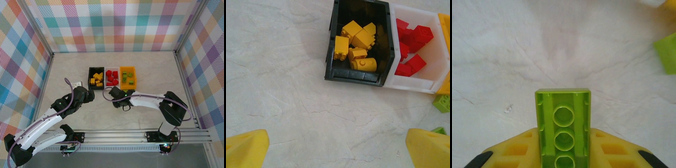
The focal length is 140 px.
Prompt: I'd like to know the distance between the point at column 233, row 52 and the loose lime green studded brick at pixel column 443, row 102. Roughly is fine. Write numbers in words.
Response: Forty-six centimetres.

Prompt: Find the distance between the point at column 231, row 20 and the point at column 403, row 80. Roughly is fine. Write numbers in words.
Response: Forty centimetres.

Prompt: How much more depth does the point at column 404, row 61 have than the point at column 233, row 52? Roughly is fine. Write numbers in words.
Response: Six centimetres.

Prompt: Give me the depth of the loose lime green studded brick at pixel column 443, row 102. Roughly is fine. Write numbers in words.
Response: Thirty centimetres.

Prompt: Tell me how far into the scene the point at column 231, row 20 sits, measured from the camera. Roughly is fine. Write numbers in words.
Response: Thirty centimetres.

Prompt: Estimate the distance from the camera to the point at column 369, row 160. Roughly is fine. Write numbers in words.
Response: Twenty-five centimetres.

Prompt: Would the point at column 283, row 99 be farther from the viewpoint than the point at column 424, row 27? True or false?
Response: False.

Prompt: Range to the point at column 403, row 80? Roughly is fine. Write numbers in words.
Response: Twenty-eight centimetres.

